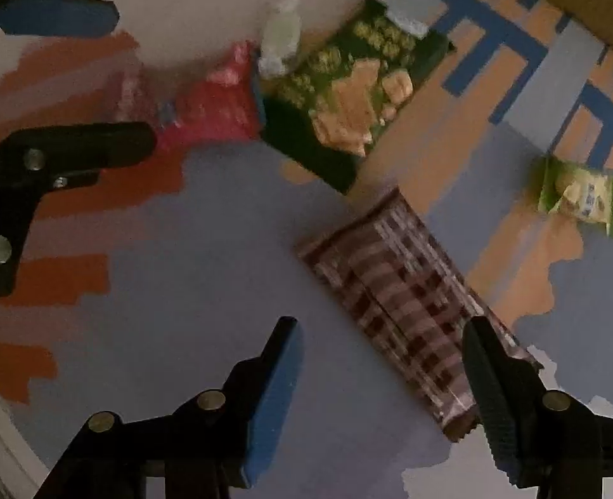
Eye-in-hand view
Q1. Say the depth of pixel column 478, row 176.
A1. about 0.140 m

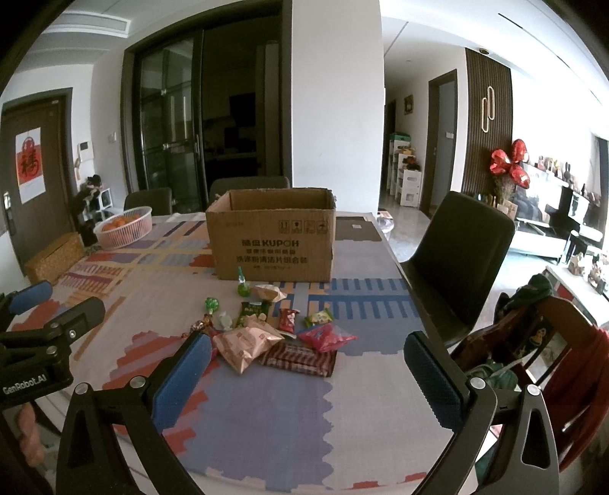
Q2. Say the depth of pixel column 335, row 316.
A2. about 0.357 m

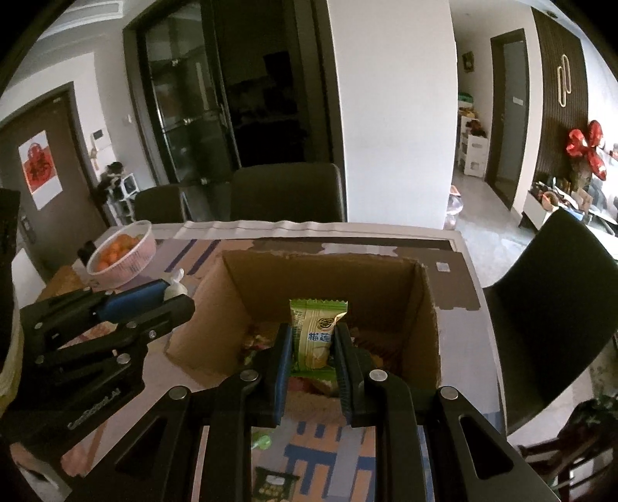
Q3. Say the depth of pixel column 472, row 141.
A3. about 2.295 m

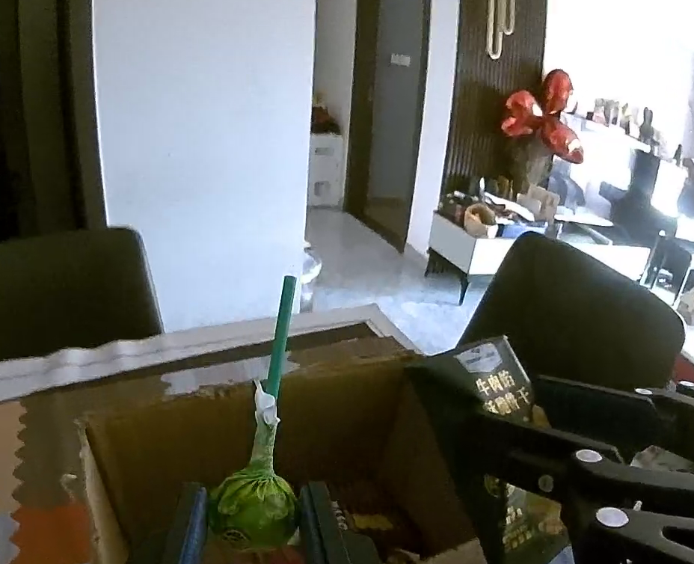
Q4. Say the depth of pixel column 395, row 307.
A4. about 2.288 m

